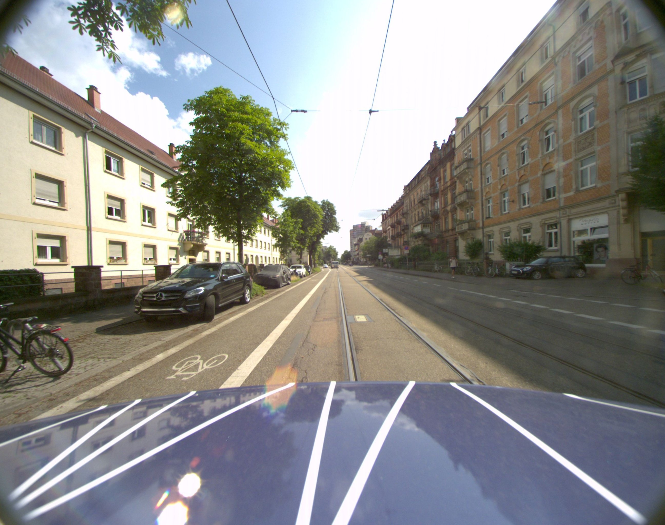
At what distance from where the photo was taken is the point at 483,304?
27.0 ft

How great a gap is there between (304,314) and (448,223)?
1357 inches

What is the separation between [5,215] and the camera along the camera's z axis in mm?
10453

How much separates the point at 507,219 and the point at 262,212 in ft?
78.6

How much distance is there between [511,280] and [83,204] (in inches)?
1059

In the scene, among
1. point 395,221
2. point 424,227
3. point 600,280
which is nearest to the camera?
point 600,280

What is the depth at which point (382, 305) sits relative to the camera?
8816 mm

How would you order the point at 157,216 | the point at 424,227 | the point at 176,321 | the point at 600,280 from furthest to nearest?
the point at 424,227
the point at 157,216
the point at 600,280
the point at 176,321

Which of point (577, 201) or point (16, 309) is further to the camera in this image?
point (577, 201)

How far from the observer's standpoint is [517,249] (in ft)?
57.0

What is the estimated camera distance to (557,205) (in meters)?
18.1

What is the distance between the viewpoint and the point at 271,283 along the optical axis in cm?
1560

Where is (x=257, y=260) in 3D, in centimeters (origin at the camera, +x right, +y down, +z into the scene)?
(-1454, -79, 4443)

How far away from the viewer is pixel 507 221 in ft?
76.5

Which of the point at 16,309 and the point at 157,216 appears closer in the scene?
the point at 16,309

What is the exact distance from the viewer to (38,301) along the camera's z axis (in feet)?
23.4

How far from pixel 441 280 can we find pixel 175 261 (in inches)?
935

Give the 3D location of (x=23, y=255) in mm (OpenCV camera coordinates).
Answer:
(-14693, -430, 11066)

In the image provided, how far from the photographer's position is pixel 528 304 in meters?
8.06

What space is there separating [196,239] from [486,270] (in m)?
26.2

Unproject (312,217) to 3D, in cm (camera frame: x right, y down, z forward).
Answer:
(-269, -604, 2979)

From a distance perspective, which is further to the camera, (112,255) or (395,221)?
(395,221)

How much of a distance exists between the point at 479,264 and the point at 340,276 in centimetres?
1370
